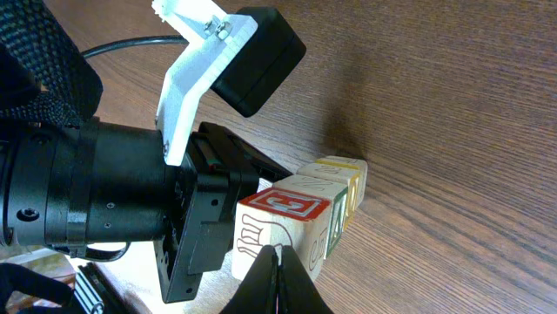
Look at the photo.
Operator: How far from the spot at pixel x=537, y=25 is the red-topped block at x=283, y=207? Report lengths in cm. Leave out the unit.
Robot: 16.3
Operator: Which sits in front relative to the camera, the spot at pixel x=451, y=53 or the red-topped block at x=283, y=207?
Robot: red-topped block at x=283, y=207
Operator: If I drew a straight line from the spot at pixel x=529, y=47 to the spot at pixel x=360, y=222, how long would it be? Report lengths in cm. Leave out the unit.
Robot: 14.1
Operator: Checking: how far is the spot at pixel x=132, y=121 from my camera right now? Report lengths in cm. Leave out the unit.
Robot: 37.6
